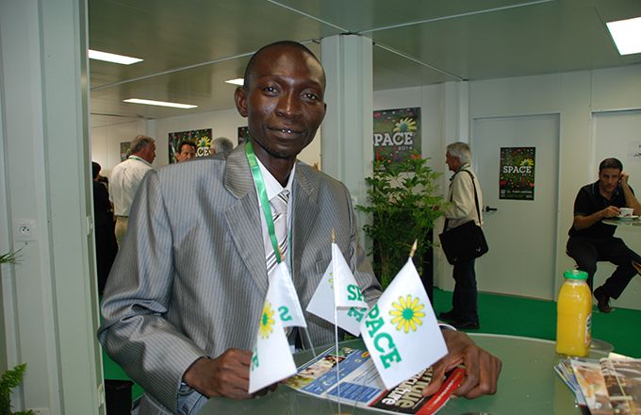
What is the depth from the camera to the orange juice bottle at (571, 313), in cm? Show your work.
Opposite edges: (575, 269), (573, 356)
Physical size across the view ~ 21.3 cm
Apparent size = sqrt((575 - 573)**2 + (356 - 269)**2) = 87 px
Focal length ~ 490 px
Depth = focal length * physical size / apparent size = 490 * 21.3 / 87 = 120.0 cm
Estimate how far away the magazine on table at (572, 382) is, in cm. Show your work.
Opposite edges: (564, 358), (578, 405)
Physical size across the view ~ 10.3 cm
Apparent size = sqrt((578 - 564)**2 + (405 - 358)**2) = 49 px
Depth = focal length * physical size / apparent size = 490 * 10.3 / 49 = 103.0 cm
